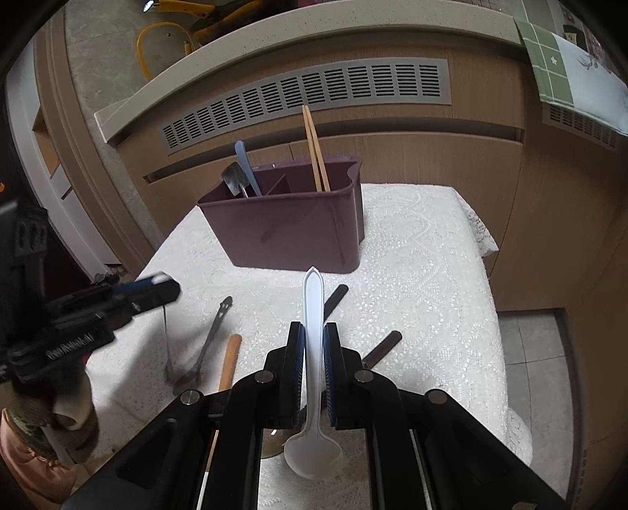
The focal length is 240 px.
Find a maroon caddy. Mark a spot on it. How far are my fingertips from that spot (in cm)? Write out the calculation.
Where the fingertips would meet: pixel (314, 332), depth ≈ 12.9 cm
Maroon caddy: pixel (291, 223), depth ≈ 23.8 cm
Ahead = object depth - fingertip depth = 23.8 - 12.9 = 10.9 cm
Right of the fingertips ≈ -2.3 cm
Down from the fingertips ≈ -7.9 cm
Distance = √(ahead² + right² + down²) = √(10.9² + (-2.3)² + (-7.9)²) = 13.7 cm
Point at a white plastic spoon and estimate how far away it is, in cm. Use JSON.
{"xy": [313, 353], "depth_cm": 11.9}
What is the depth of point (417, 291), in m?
0.232
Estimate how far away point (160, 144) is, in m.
0.434
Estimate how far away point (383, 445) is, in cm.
4.7
